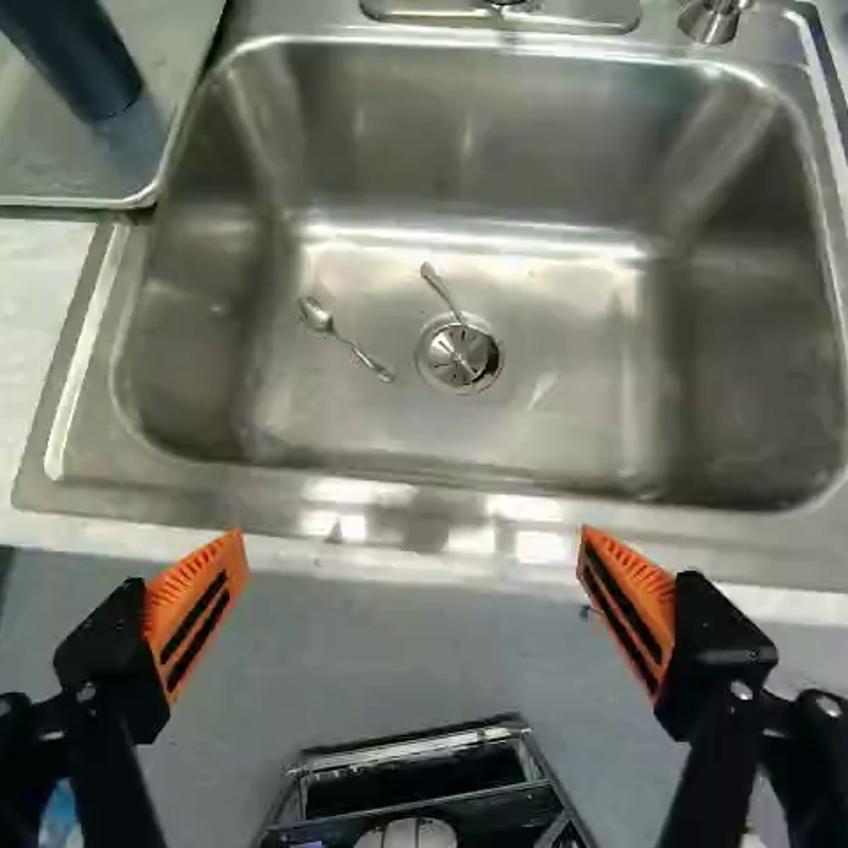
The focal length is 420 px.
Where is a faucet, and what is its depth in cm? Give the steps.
Pixel: (707, 25)
Opposite edges: (679, 22), (737, 22)
Size in the image = 737 - 679 = 58 px
Real size ≈ 4.7 cm
Depth = focal length * real size / size in the image = 420 * 4.7 / 58 = 34.0 cm
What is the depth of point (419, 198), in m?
0.51
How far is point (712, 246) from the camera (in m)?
0.43
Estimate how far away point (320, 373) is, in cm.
52.7
